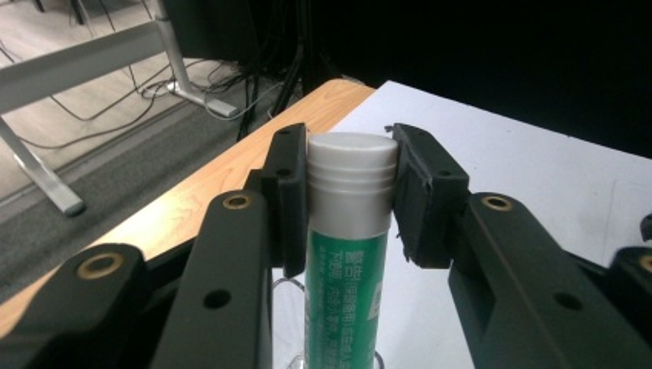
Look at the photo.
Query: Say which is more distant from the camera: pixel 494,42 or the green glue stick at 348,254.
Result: Pixel 494,42.
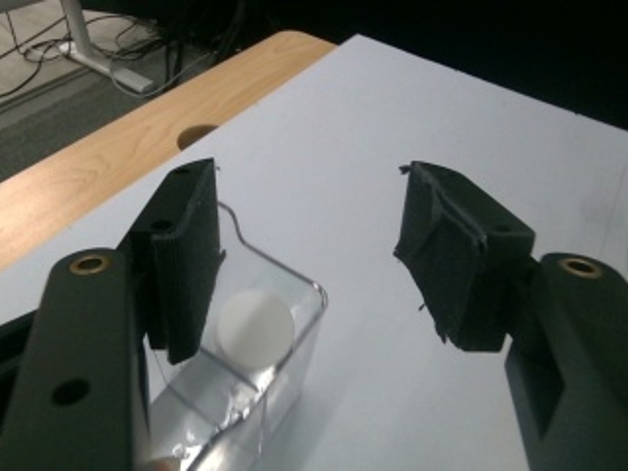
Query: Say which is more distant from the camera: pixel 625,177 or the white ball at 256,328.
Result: Pixel 625,177.
